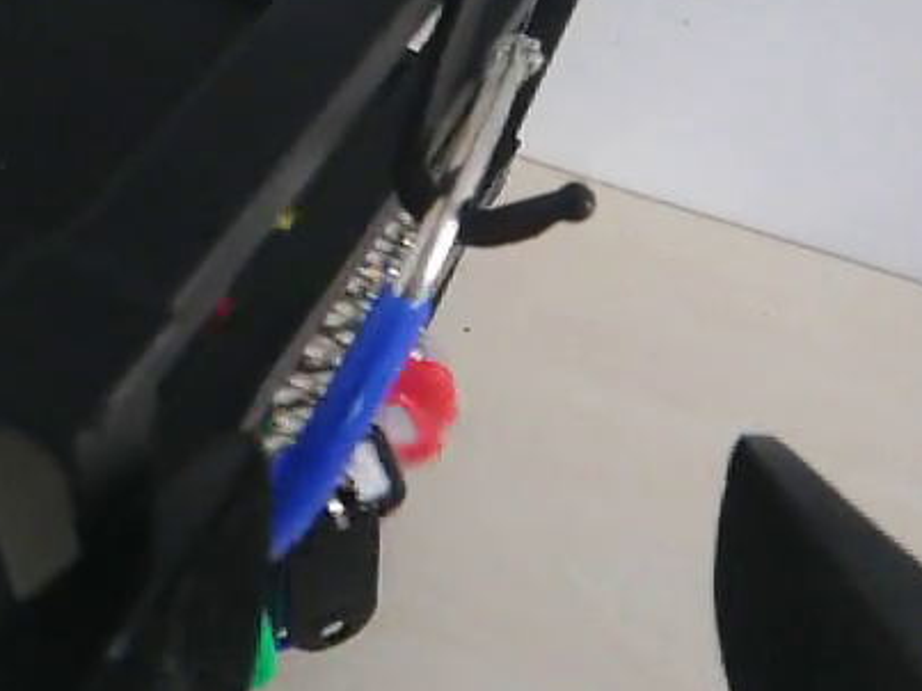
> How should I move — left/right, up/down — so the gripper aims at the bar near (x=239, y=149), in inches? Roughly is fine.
1 to the left; 2 up
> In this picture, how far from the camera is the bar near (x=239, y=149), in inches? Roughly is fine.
4
